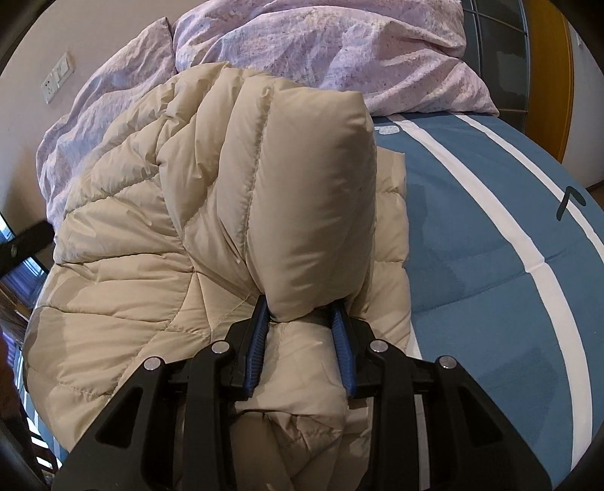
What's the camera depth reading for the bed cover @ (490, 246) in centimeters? 13.3
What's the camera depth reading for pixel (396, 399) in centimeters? 5.1
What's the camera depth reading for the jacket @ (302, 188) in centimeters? 7.7
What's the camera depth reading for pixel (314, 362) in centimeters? 8.6
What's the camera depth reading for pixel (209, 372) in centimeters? 6.2
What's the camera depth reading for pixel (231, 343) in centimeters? 8.1
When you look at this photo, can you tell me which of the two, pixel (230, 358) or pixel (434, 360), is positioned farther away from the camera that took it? pixel (434, 360)
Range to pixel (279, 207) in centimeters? 8.3
